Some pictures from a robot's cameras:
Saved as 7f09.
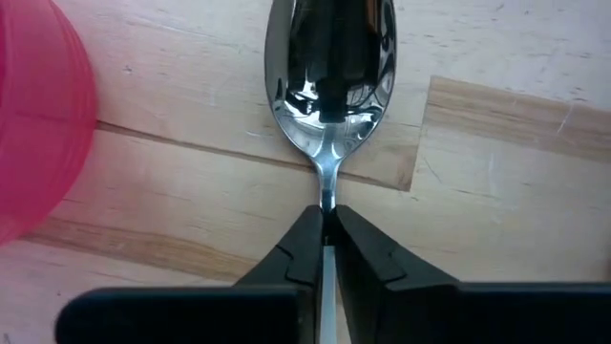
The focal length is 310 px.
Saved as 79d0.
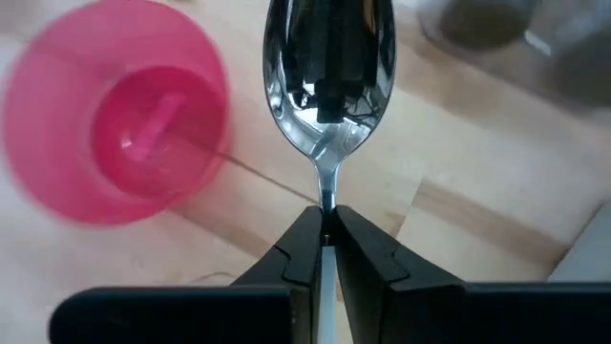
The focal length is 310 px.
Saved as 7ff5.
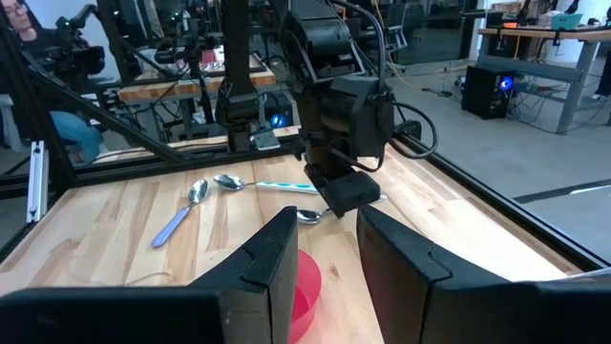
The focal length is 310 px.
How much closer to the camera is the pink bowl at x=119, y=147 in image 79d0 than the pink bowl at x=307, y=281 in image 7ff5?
15.3 cm
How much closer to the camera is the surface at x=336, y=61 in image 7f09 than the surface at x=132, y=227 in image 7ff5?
39.9 cm
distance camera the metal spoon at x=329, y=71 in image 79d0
Approximately 9.4 cm
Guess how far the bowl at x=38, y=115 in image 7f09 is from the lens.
Approximately 8.0 cm
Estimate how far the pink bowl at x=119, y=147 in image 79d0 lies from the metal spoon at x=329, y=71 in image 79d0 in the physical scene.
Approximately 16.7 cm
